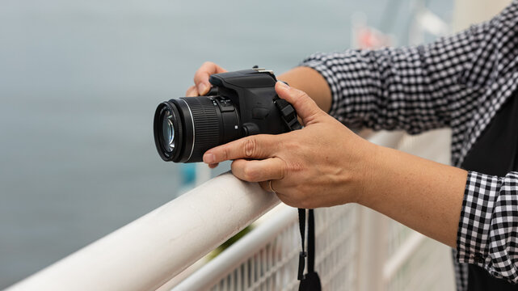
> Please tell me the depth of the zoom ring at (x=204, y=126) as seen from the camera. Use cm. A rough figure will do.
The camera is 86cm from the zoom ring at (x=204, y=126).
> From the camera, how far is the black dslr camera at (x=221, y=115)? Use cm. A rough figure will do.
Roughly 87cm from the viewpoint.
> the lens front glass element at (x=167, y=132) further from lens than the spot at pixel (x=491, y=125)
No.
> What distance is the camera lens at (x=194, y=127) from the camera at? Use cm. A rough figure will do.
Somewhere near 86cm.
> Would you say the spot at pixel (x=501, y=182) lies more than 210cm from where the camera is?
No.
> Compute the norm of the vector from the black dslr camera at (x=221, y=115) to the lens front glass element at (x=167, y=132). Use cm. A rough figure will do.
I'd say 7cm.
